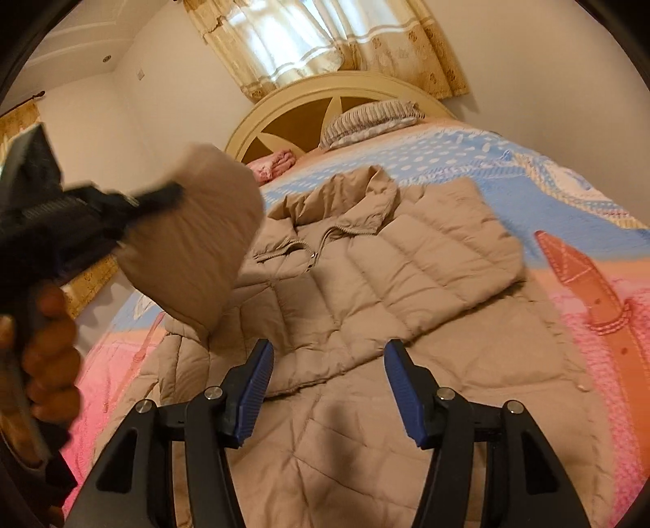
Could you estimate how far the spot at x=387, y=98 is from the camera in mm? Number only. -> 1247
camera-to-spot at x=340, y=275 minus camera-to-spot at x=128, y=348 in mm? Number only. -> -150
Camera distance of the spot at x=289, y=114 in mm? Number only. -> 1435
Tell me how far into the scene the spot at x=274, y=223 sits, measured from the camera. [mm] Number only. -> 425
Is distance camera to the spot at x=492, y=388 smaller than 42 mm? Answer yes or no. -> no
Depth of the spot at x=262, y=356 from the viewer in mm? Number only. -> 102
